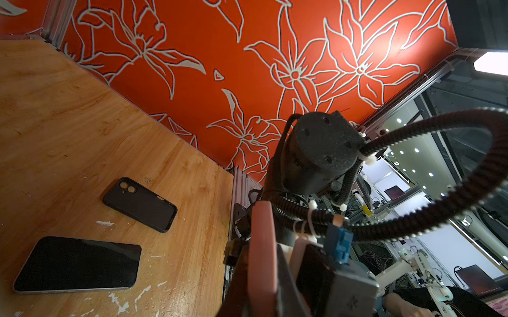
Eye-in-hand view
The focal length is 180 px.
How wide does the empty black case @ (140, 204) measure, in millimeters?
75 millimeters

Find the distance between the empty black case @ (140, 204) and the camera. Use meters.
0.416 meters

